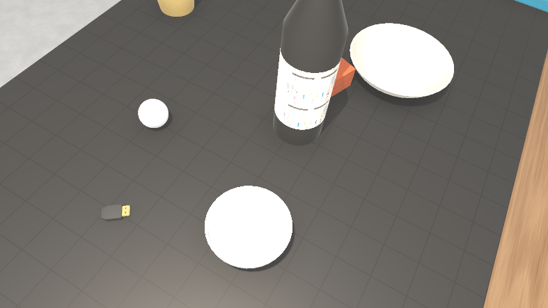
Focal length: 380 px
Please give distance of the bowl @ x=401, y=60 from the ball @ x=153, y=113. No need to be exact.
about 44 centimetres
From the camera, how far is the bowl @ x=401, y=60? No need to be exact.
about 69 centimetres
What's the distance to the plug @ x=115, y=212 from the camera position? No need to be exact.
about 49 centimetres
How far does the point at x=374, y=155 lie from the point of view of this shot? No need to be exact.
about 58 centimetres
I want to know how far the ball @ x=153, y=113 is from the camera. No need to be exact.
about 55 centimetres
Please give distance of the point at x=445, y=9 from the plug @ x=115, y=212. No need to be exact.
about 74 centimetres
